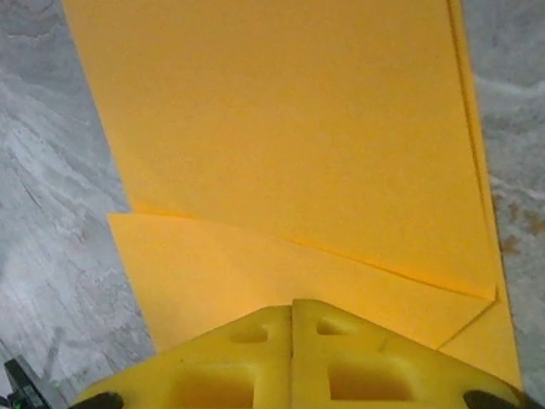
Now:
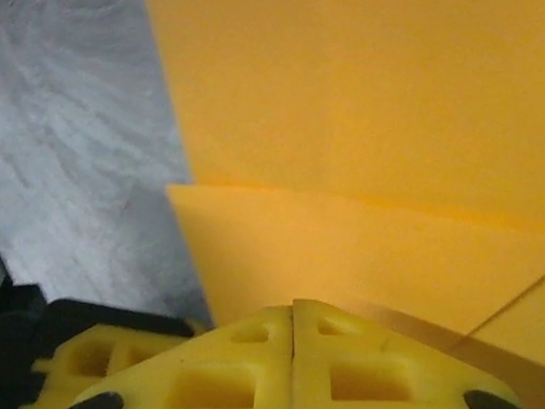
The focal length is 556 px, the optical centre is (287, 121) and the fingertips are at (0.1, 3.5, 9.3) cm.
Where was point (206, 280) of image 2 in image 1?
[147, 312]
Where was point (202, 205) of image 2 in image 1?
[140, 234]
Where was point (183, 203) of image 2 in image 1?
[123, 232]
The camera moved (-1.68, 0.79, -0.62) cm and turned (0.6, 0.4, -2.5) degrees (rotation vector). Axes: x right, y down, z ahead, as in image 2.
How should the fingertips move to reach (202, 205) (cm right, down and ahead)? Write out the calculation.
Match in image 1: (140, 234)
Lens distortion: small
Without the rotation = (140, 234) rotated by (-0.6, -0.4, 2.5) degrees = (131, 234)
Disparity in x = 131 - 202 = -71 px
Pixels from centre = 131 - 287 = -156 px
Depth = (focal length * move right - pixels from centre * move ahead) / disparity = (556 * (-1.68) - (-156) * (-0.62)) / (-71) = (-934.08 - 96.72) / (-71) = -1030.8 / (-71) = 14.5 cm
Right of the camera = (x - centre x) * depth / focal length = (202 - 287) * 14.5 / 556 = -2.2 cm
Down from the camera = (y - centre y) * depth / focal length = (205 - 121) * 14.5 / 556 = 2.2 cm
From the fingertips = (right, down, depth) - fingertips = (-2.2, 2.2, 14.5) - (0.1, 3.5, 9.3) = (-2.3, -1.3, 5.2) cm
Would closing now pinch that exact spot? no
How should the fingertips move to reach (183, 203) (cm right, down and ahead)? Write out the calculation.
Match in image 1: (123, 232)
Lens distortion: small
Without the rotation = (123, 232) rotated by (-0.6, -0.4, 2.5) degrees = (114, 231)
Disparity in x = 114 - 183 = -69 px
Pixels from centre = 114 - 287 = -173 px
Depth = (focal length * move right - pixels from centre * move ahead) / disparity = (556 * (-1.68) - (-173) * (-0.62)) / (-69) = (-934.08 - 107.26) / (-69) = -1041.34 / (-69) = 15.1 cm
Right of the camera = (x - centre x) * depth / focal length = (183 - 287) * 15.1 / 556 = -2.8 cm
Down from the camera = (y - centre y) * depth / focal length = (203 - 121) * 15.1 / 556 = 2.2 cm
From the fingertips = (right, down, depth) - fingertips = (-2.8, 2.2, 15.1) - (0.1, 3.5, 9.3) = (-2.9, -1.3, 5.8) cm
Would closing now pinch that exact spot? no
